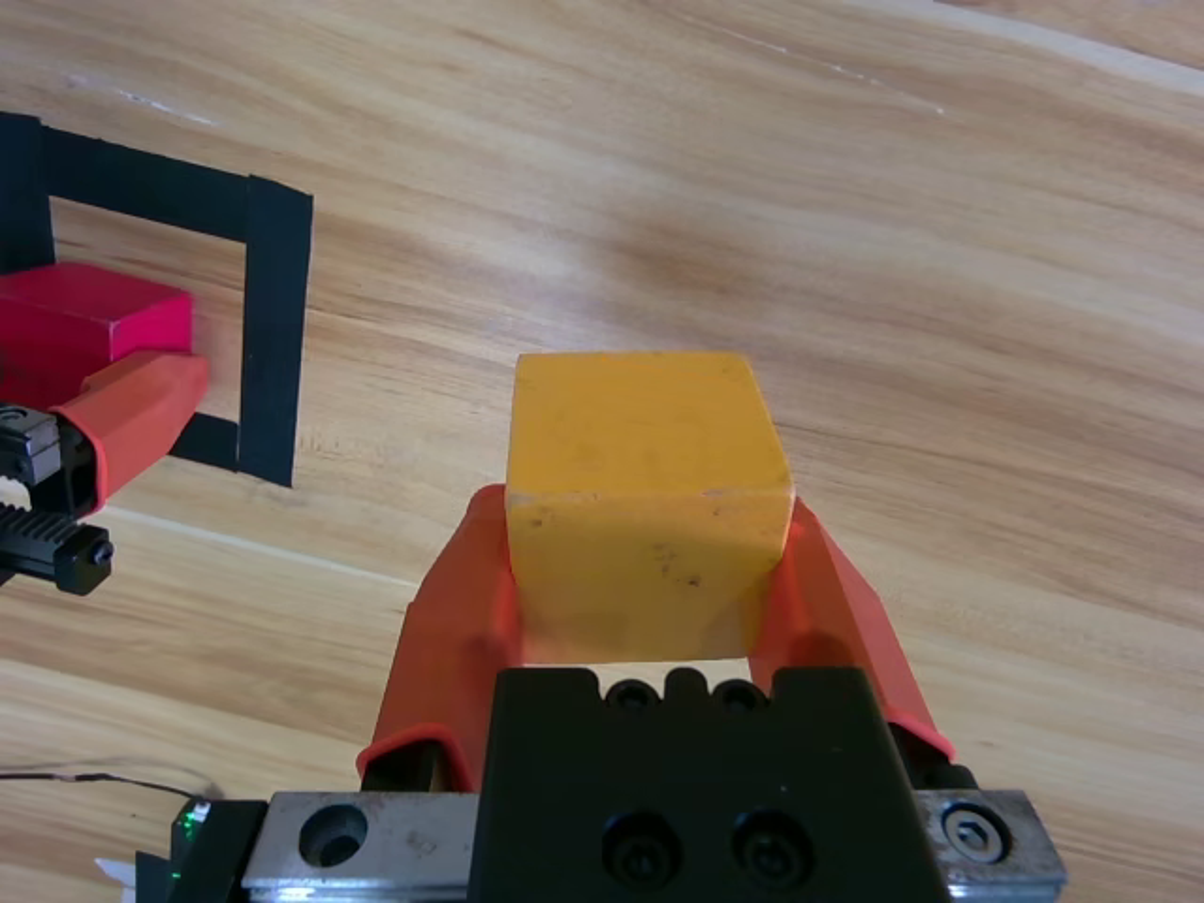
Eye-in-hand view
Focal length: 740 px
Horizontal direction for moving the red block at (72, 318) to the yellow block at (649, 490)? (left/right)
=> right
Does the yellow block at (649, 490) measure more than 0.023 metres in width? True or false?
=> true
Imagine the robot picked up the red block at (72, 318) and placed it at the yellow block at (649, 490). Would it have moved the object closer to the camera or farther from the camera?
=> closer
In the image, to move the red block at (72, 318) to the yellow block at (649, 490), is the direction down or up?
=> down
